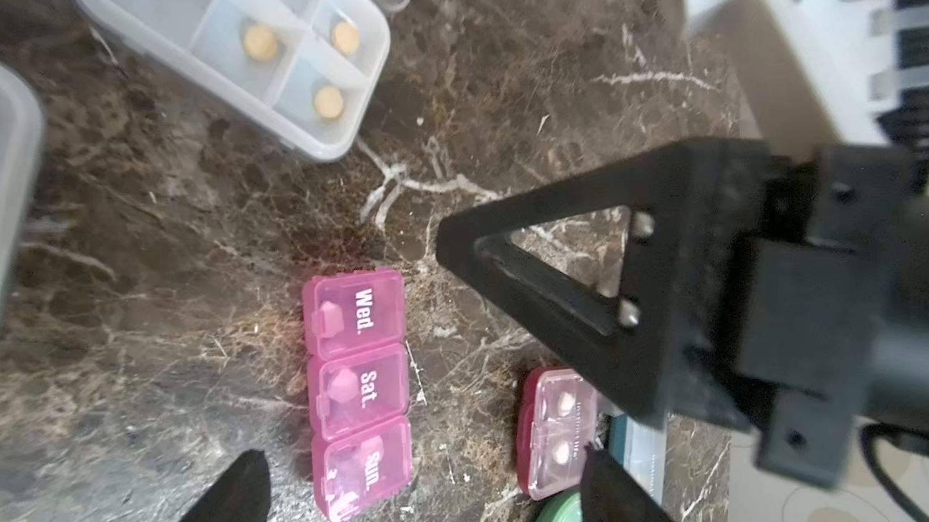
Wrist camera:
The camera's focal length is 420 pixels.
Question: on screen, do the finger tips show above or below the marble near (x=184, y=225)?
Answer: Below.

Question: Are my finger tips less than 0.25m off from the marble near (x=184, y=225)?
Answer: Yes.

